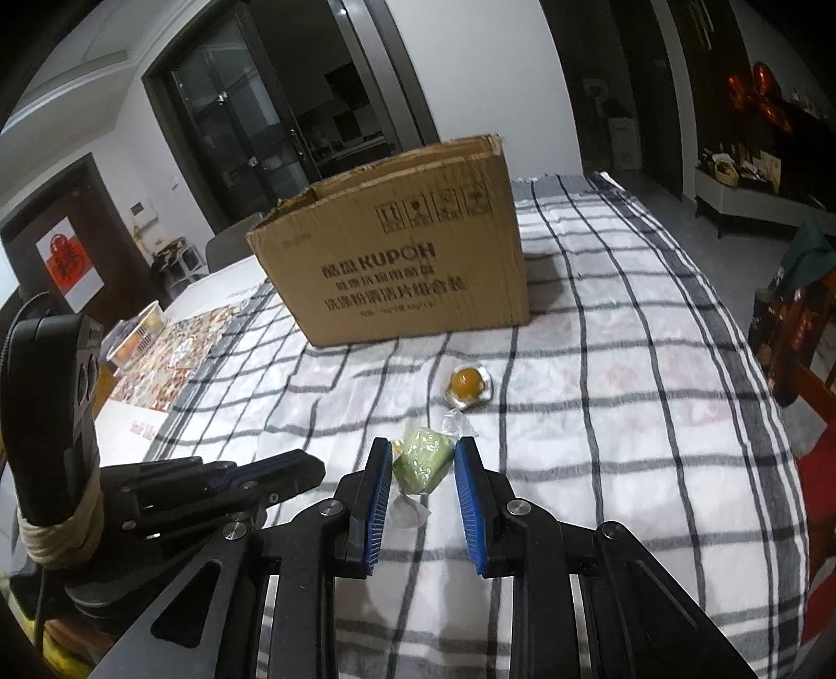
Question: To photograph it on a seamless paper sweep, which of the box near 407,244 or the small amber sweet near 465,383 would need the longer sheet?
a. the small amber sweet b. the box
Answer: b.

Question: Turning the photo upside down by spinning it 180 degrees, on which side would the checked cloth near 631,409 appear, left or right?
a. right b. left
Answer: b.

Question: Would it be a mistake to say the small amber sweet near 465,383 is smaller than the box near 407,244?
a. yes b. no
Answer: b.

